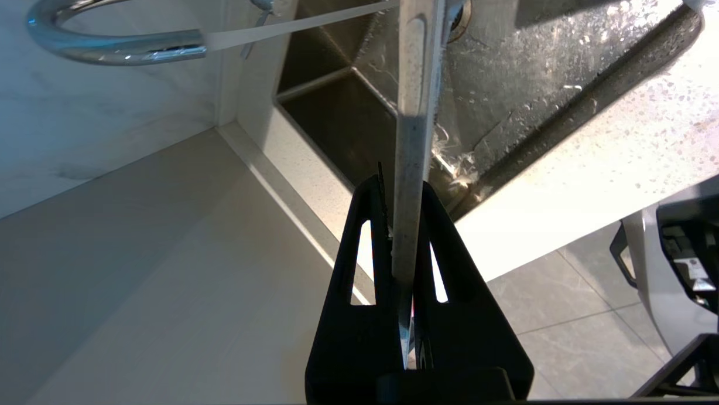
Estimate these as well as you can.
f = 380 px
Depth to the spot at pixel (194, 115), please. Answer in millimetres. Roughly 776 millimetres.
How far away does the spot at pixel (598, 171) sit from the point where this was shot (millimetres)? Roughly 381 millimetres from the viewpoint.
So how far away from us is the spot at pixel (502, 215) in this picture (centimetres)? The camera is 48.5 centimetres from the spot at pixel (502, 215).
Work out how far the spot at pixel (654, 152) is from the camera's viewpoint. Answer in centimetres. The depth is 34.0 centimetres.
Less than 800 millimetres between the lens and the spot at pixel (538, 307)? no
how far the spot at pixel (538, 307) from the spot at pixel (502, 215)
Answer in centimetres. It comes to 139.8 centimetres.
